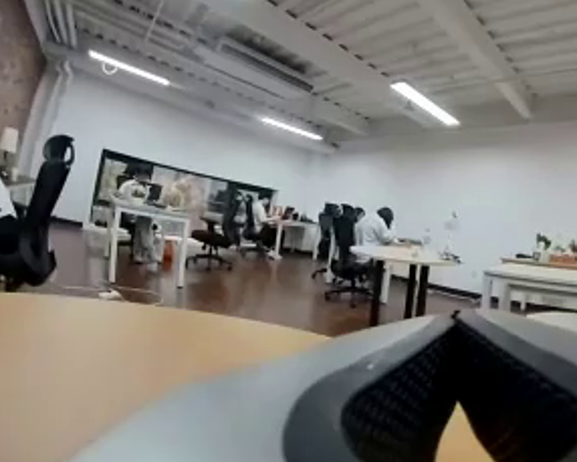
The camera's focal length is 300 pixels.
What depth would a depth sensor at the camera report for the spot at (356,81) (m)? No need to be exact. Around 3.3 m
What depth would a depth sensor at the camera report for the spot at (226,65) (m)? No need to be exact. Around 3.6 m
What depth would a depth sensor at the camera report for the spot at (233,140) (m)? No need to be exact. Around 5.1 m
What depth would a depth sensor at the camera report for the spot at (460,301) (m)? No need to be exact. Around 3.2 m
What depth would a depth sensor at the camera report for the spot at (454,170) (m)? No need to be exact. Around 3.7 m
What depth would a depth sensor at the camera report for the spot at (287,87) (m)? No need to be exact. Around 3.8 m
